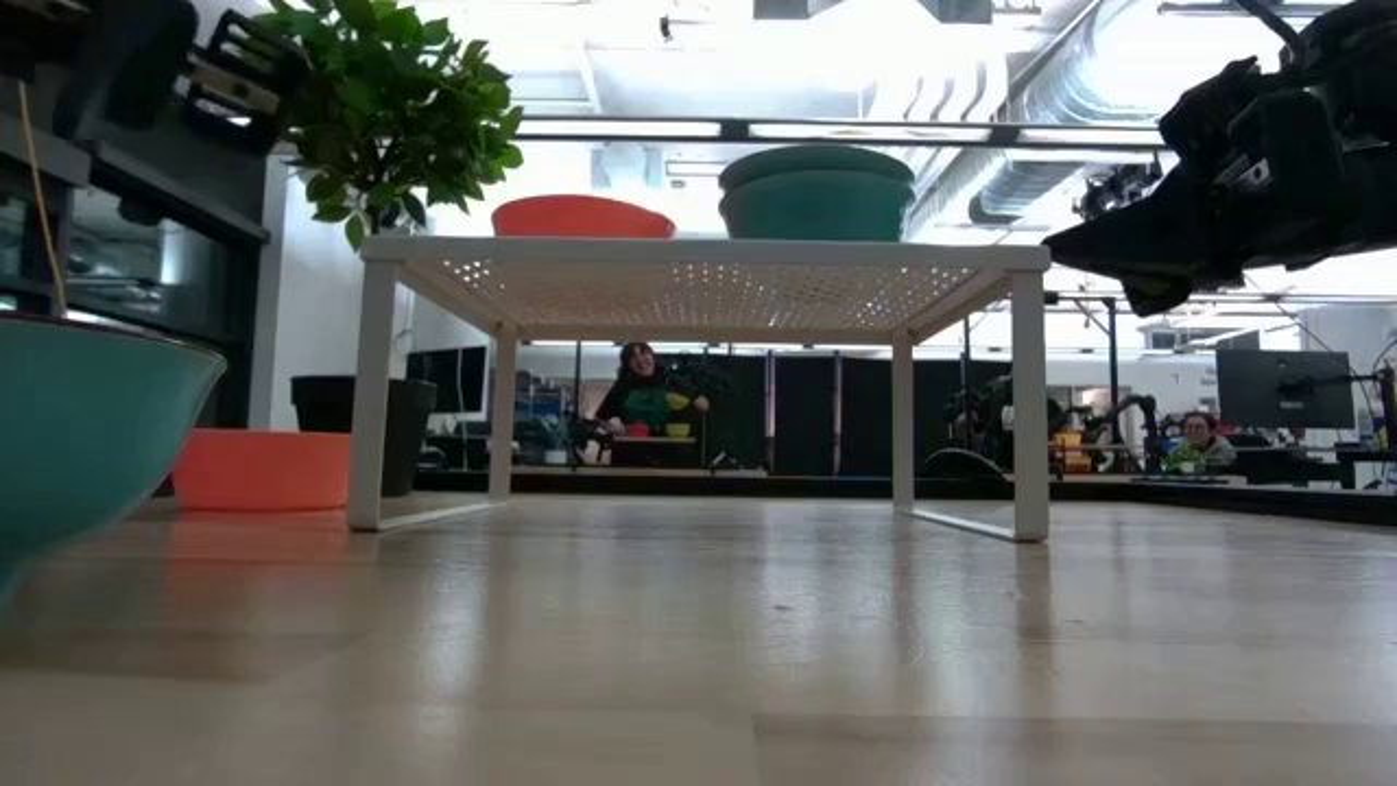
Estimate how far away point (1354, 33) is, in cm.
38.2
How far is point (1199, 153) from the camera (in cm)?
42.0
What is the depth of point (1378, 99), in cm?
37.5
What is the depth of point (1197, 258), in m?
0.377
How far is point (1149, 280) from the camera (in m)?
0.417
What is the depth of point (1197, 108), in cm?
40.4
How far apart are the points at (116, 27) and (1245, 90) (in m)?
0.509
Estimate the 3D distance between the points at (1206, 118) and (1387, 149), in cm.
8.4
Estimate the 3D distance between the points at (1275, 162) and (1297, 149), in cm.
0.9
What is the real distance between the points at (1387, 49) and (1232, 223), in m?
0.124
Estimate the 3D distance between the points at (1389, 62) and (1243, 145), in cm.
8.1
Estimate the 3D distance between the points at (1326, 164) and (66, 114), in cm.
48.2
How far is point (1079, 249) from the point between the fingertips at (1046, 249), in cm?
1.8
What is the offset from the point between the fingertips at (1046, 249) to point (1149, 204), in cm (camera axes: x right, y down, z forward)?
4.4, -2.0, -2.6
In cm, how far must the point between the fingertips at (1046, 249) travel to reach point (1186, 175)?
7.5
